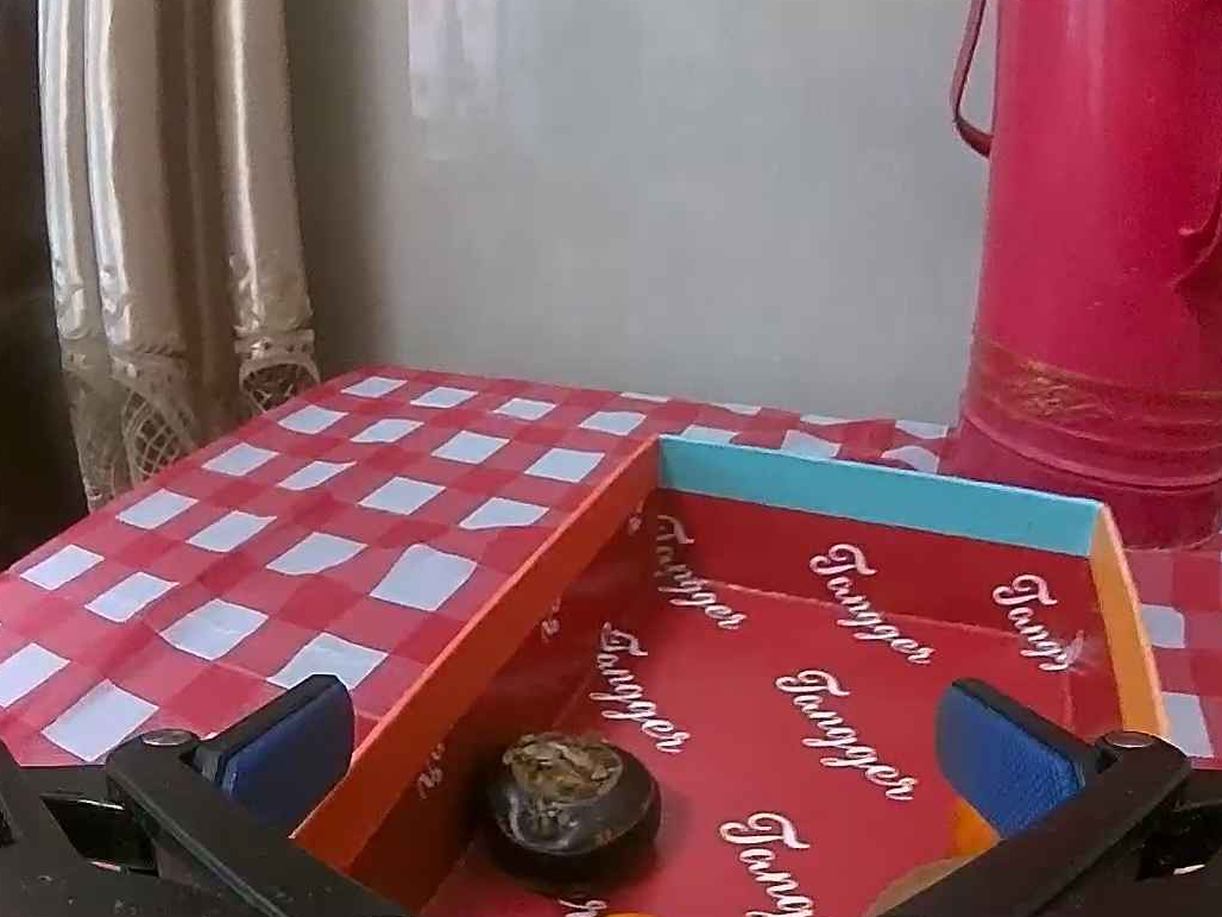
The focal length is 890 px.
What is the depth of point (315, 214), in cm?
64.7
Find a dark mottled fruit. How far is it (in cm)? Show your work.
Pixel: (572, 805)
Edge pixels: (487, 810), (660, 810)
Apparent size = 660 − 487 = 173 px
True size ≈ 4.3 cm
Distance = focal length × true size / apparent size = 890 × 4.3 / 173 = 22.1 cm
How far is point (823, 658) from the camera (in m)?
0.30
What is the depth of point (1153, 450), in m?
0.35
